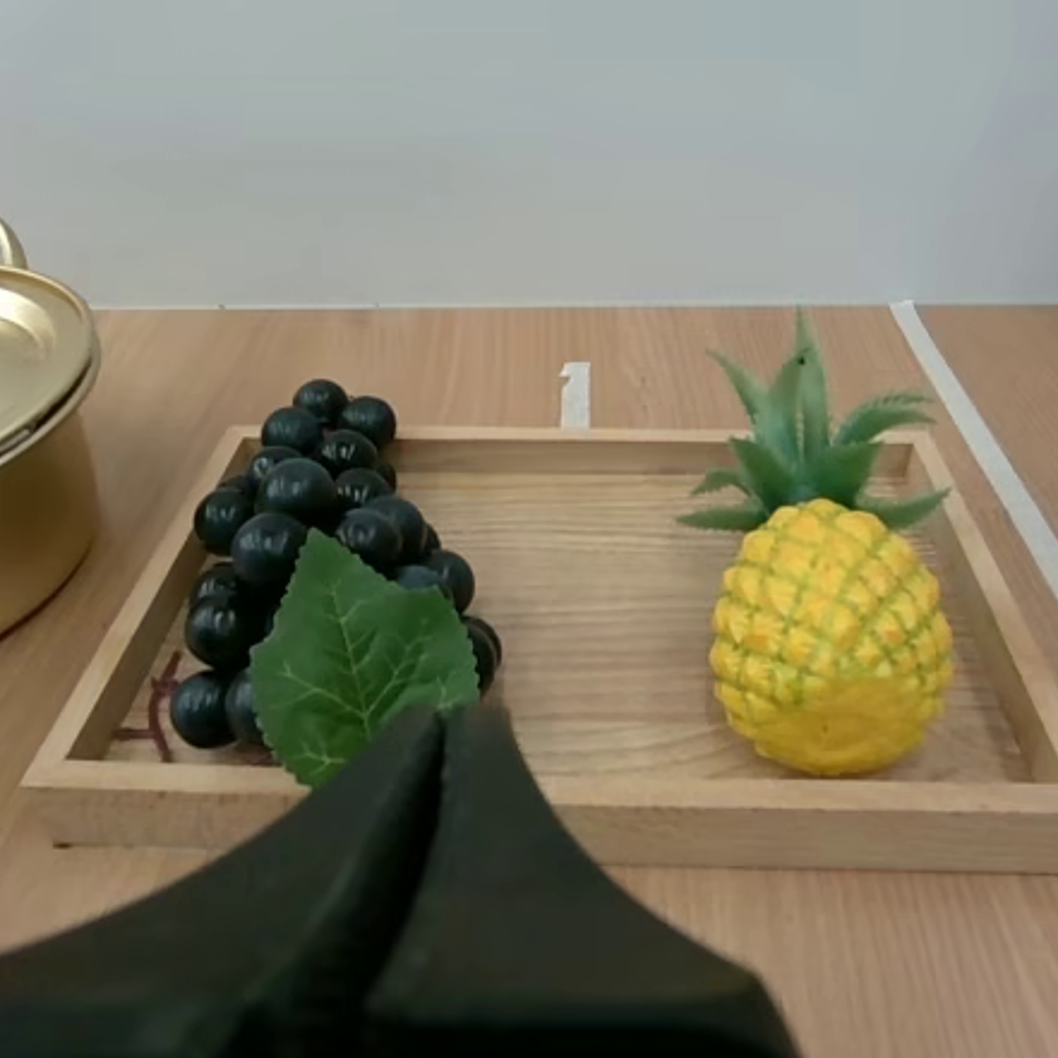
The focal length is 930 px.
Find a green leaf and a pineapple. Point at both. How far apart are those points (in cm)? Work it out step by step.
Green leaf: at (363, 648), depth ≈ 22.3 cm
Pineapple: at (831, 648), depth ≈ 20.7 cm
Difference across the image ≈ 10.7 cm
Depth difference = 22.3 - 20.7 = 1.6 cm
Distance = √(difference across the image² + depth difference²) = √(10.7² + 1.6²) = 10.8 cm
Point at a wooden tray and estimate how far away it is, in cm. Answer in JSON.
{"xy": [596, 591], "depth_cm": 29.9}
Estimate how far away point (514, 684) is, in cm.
26.8
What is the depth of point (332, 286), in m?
0.481
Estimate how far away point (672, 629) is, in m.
0.285
